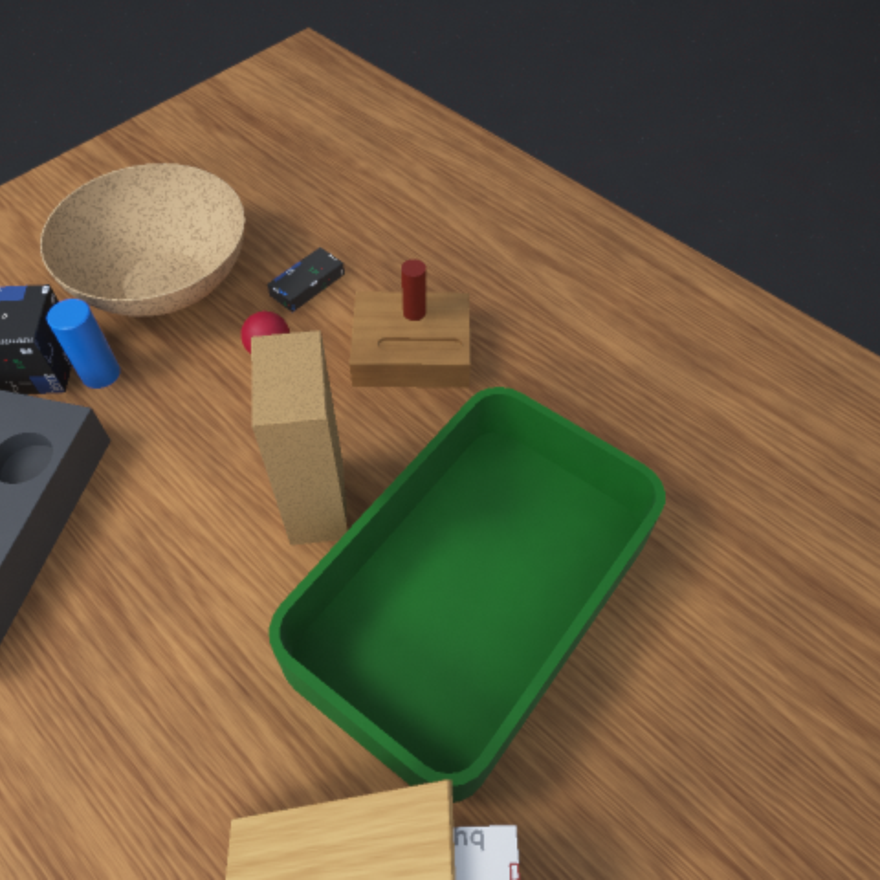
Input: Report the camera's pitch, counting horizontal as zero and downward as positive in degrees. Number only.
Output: 56
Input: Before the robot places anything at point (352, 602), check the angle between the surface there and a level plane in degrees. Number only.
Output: 0
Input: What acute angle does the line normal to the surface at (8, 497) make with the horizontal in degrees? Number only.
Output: 90
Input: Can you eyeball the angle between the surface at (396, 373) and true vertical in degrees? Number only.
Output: 1
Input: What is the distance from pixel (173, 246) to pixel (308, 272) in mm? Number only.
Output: 135
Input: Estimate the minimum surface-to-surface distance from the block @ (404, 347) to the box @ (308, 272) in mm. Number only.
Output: 44
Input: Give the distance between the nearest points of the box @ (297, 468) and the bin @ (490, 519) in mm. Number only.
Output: 16
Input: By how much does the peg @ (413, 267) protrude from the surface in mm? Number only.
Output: 50
